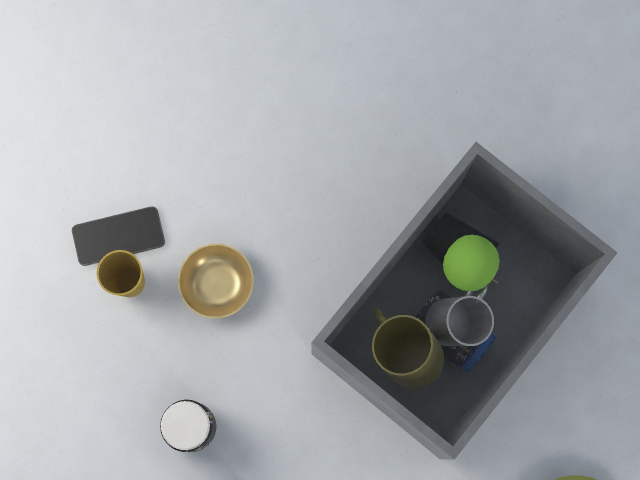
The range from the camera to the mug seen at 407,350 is 1.97 m.
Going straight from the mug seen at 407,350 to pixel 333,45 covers 0.54 m.
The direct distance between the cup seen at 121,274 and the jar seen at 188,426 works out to 0.29 m.
